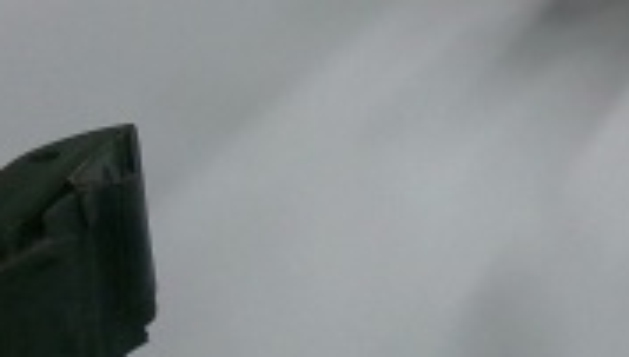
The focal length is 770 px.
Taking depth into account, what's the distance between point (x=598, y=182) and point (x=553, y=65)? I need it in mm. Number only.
46

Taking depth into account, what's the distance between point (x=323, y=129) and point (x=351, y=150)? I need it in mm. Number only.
9

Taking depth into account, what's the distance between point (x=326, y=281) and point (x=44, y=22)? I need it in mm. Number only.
99

